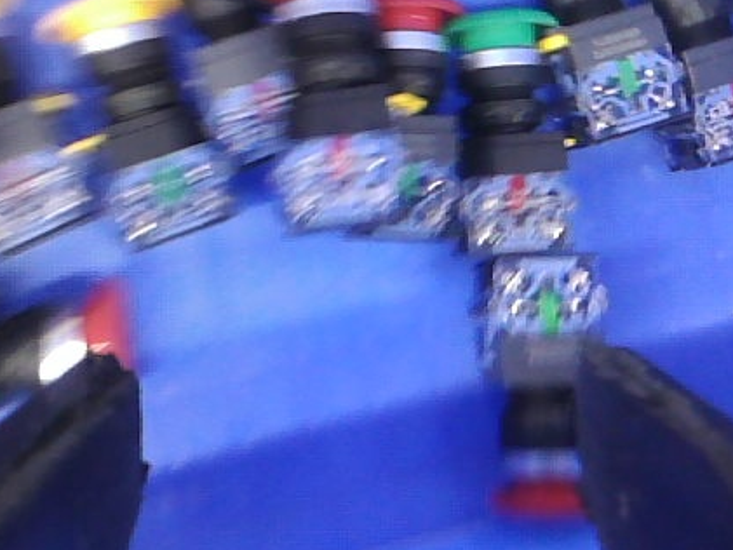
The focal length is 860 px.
depth of pixel 542,209
A rough figure will do.
~0.27 m.
Say which is more distant from the camera: pixel 54,171 or pixel 378,288.
Pixel 378,288.
Is it pixel 154,296 or pixel 674,385 that's closer to the camera?
Pixel 674,385.
Could you tell me how far apart pixel 674,385 and pixel 154,296 really are? A rough figure will do.
~0.20 m.
Distance of pixel 390,230 from the lens? A rough figure will do.
~0.27 m.
distance camera pixel 537,39
A rough figure will do.
~0.28 m.
